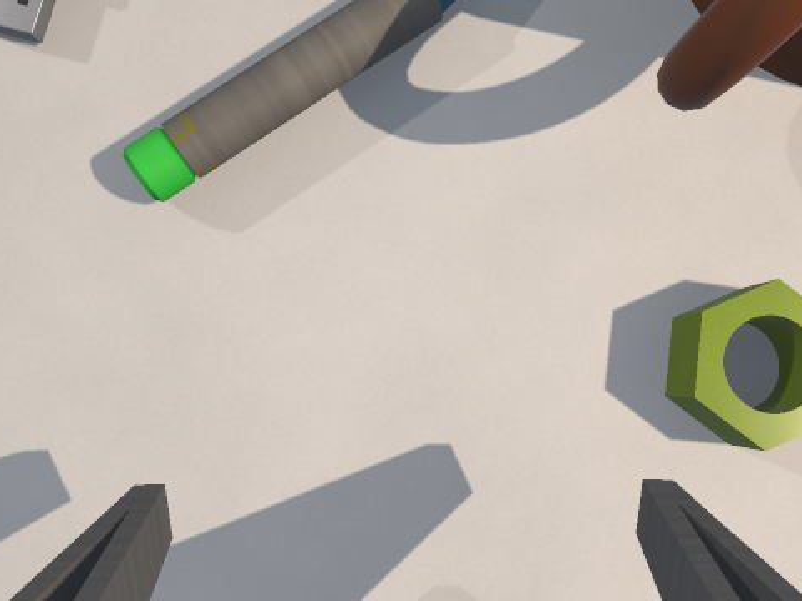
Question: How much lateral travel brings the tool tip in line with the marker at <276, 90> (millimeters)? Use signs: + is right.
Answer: -22

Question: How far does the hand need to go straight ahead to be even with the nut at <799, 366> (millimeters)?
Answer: 31

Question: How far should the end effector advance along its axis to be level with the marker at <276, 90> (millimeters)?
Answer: 48

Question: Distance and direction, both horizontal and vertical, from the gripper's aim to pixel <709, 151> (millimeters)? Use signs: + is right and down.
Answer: +59, -41

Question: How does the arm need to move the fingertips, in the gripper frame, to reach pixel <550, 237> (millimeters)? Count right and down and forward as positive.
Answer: +28, -26, +48

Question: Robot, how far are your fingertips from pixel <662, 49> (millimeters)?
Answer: 102

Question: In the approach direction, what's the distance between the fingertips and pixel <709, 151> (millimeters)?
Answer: 57

